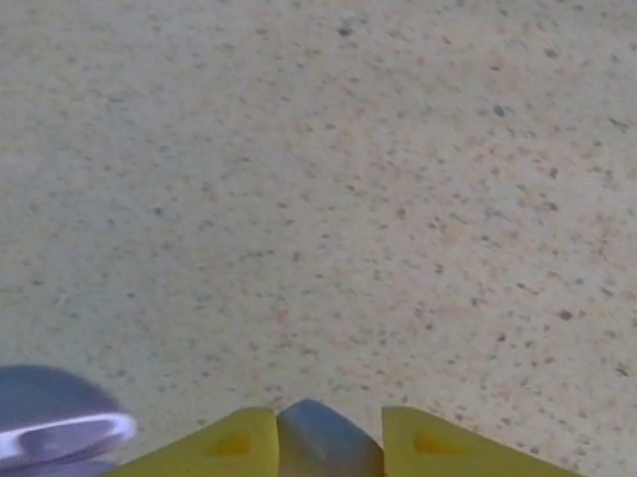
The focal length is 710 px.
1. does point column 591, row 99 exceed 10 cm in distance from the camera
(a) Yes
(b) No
a
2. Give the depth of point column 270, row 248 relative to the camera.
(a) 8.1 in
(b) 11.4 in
b
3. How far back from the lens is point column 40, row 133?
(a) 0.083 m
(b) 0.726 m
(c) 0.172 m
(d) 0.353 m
d
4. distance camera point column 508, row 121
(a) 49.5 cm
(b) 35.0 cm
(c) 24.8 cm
c
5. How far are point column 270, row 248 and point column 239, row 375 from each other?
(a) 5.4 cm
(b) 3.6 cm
a
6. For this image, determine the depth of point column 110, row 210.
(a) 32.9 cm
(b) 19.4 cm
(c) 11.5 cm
a
